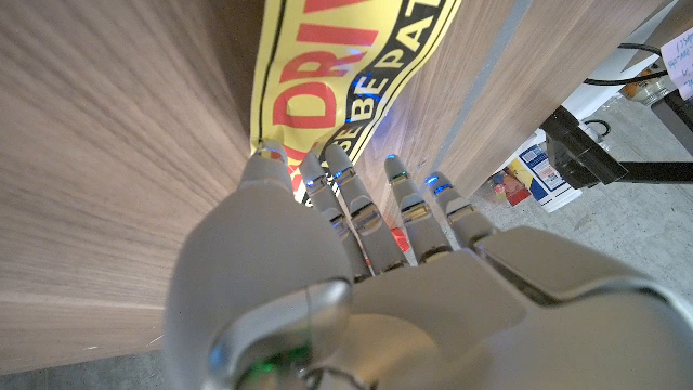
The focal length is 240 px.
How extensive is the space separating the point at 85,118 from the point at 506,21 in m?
0.22

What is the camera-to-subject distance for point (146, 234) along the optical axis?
5.74 inches

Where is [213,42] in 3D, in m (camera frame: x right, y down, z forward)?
(-0.048, -0.054, 0.086)

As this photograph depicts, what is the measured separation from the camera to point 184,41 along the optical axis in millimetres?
82

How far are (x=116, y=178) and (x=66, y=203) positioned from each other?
2.3cm

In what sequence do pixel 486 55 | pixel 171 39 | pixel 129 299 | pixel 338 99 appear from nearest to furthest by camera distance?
pixel 171 39 → pixel 338 99 → pixel 486 55 → pixel 129 299

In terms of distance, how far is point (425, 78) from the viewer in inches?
6.10

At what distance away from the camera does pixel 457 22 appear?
13.1 centimetres

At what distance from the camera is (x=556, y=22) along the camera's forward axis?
0.17 meters

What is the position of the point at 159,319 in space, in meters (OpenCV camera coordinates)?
(-0.199, 0.109, 0.255)

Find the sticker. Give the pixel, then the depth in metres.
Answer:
(326,76), 0.112 metres

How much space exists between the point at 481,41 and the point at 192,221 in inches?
8.44

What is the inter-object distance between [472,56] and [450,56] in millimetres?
22

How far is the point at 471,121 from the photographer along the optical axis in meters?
0.24

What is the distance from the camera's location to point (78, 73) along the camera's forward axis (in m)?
0.08

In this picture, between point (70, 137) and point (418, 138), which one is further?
point (418, 138)

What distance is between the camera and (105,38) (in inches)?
2.85
